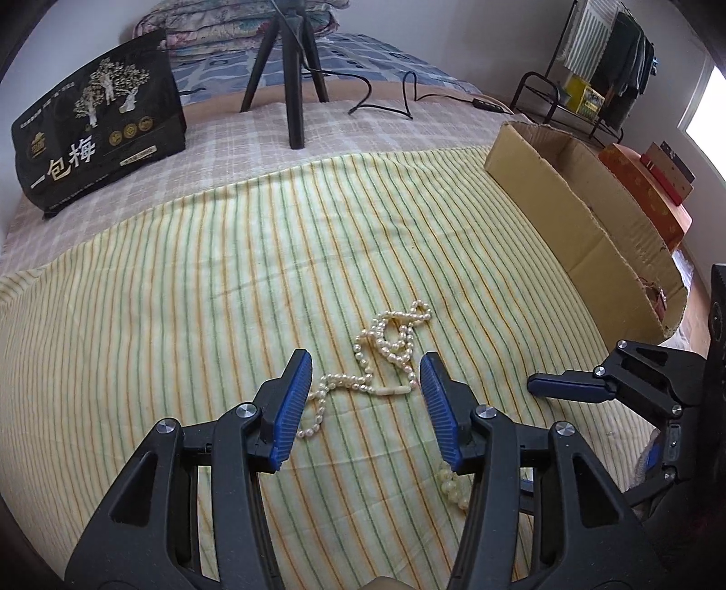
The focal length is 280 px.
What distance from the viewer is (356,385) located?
0.134 meters

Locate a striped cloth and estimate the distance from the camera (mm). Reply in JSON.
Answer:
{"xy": [180, 296], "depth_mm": 148}

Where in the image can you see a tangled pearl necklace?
(389,345)

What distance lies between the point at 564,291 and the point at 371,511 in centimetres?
21.6

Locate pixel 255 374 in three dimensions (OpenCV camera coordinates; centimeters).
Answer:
(-5.6, 4.6, 13.2)

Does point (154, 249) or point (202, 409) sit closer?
point (202, 409)

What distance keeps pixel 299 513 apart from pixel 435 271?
0.166 meters

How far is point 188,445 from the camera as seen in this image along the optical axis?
0.200 ft

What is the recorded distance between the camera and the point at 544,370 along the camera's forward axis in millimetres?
154

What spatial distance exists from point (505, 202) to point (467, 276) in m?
0.116

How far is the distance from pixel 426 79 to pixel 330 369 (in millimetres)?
674

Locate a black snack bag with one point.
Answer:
(99, 121)

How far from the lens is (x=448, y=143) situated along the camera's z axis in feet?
0.970

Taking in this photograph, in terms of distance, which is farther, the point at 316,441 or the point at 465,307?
the point at 465,307

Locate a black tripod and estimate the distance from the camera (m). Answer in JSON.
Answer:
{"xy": [290, 67], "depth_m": 0.211}

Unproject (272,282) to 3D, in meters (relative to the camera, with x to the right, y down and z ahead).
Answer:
(-0.055, -0.002, 0.162)

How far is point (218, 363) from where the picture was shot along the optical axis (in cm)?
13.2

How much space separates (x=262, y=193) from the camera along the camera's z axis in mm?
202

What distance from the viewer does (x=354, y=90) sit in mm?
357

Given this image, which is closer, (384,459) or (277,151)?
(384,459)

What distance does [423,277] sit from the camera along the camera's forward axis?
179 mm
